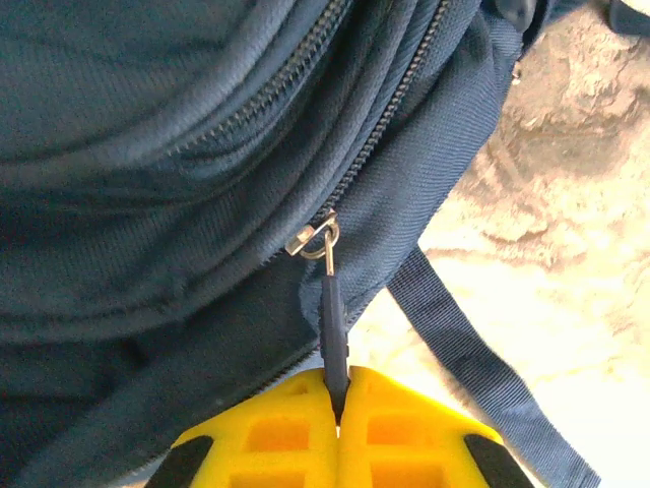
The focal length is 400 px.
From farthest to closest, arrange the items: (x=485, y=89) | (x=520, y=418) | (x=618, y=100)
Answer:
(x=618, y=100), (x=520, y=418), (x=485, y=89)

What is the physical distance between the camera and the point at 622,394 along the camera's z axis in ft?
0.674

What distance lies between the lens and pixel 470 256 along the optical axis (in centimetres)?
20.4

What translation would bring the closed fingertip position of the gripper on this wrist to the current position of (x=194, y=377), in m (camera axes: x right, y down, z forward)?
(-0.045, 0.008, 0.036)

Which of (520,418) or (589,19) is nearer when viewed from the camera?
(520,418)

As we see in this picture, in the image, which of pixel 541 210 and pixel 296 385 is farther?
pixel 541 210

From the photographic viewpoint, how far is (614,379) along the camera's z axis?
0.678 ft

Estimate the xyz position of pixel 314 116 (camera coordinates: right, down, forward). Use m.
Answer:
(-0.005, -0.037, 0.116)

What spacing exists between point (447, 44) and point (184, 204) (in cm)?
9.6

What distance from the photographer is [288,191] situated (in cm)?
11.5

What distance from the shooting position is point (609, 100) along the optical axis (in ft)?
0.804

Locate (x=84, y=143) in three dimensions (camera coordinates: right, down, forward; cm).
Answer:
(-6.1, -2.5, 9.7)

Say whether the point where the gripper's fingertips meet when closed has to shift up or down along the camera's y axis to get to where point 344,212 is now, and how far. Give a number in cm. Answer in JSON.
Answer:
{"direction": "up", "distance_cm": 4.5}

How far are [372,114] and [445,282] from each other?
0.108m

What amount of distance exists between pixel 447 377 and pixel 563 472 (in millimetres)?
73

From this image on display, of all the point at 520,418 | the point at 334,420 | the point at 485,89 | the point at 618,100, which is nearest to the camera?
the point at 334,420

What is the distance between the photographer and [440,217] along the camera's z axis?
0.673 ft

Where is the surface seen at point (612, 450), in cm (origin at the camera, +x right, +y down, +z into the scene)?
(14.2, 10.4, 19.8)

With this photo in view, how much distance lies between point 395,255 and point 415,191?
23 mm

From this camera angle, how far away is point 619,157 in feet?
0.779

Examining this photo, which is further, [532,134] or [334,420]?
[532,134]

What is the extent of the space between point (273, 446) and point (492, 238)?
0.172 meters

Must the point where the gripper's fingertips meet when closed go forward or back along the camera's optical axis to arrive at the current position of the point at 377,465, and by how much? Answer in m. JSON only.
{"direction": "back", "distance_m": 0.036}

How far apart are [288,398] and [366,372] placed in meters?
0.019

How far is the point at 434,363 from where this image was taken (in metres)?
0.188

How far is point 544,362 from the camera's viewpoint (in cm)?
20.1

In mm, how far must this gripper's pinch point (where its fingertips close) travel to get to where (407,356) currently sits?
102
